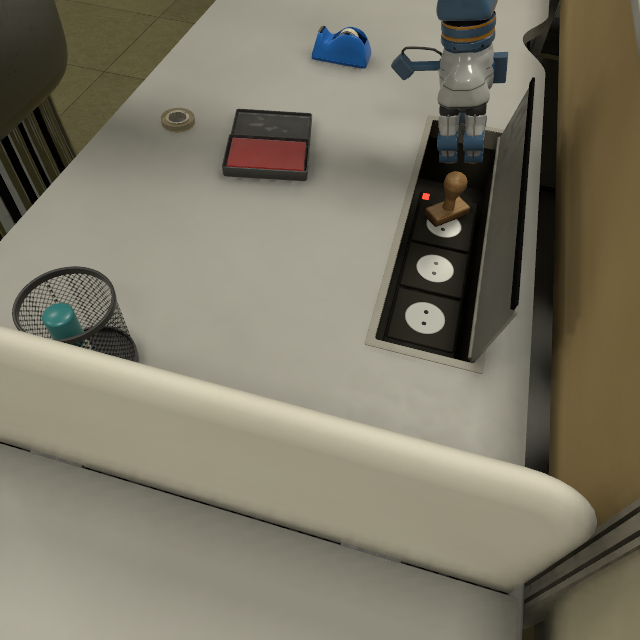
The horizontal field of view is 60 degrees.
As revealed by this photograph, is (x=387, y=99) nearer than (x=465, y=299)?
No

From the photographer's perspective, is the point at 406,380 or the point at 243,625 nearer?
the point at 243,625

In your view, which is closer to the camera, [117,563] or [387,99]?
[117,563]

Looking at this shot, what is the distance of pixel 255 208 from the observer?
691 millimetres

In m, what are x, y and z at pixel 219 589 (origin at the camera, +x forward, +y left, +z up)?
(0.429, 0.077, -0.207)

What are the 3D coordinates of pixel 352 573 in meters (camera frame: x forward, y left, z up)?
(0.440, -0.026, -0.200)

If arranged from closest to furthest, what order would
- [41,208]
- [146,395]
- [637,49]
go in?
[146,395]
[637,49]
[41,208]

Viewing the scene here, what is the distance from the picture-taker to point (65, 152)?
1.05m

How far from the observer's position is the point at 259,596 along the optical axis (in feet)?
1.40

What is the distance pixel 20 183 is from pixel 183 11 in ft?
6.66

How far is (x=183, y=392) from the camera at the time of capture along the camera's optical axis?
1.082ft

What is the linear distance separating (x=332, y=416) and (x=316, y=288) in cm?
30.7

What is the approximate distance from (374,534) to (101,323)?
273mm

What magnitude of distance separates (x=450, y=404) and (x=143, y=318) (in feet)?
1.06

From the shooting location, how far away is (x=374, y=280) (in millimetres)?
628

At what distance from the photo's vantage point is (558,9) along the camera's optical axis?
3.863 feet

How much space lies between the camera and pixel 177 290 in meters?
0.61

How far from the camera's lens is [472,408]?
1.754 ft

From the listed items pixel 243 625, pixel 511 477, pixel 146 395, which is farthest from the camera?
pixel 243 625

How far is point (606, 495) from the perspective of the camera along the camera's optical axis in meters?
0.36

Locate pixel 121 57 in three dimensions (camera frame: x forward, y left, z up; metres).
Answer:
(2.313, 0.823, 1.089)

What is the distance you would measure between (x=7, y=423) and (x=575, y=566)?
438 mm

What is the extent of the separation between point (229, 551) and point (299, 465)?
0.14 metres
